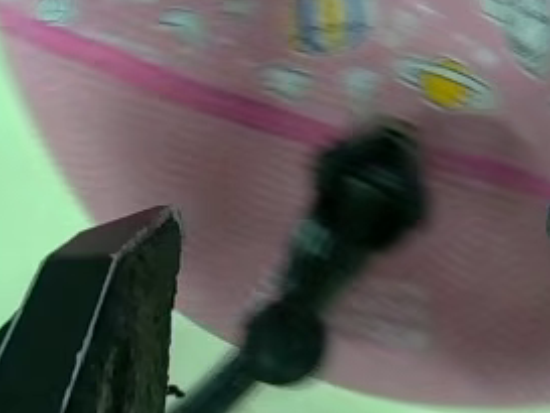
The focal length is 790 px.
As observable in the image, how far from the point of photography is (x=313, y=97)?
0.452 feet

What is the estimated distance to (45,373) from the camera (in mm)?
65

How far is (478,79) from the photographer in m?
0.13

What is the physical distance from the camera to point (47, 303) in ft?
0.23

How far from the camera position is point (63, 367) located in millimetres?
65

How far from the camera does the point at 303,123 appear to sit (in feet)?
0.45

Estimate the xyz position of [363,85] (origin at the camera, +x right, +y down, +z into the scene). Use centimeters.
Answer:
(1.5, -2.1, 13.6)

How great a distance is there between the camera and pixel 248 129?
0.14 m

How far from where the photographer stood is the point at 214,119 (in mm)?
142

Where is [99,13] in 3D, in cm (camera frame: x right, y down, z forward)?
(-3.2, -3.6, 14.3)

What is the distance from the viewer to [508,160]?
13.1 centimetres

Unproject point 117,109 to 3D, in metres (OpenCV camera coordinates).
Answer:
(-0.029, -0.018, 0.146)
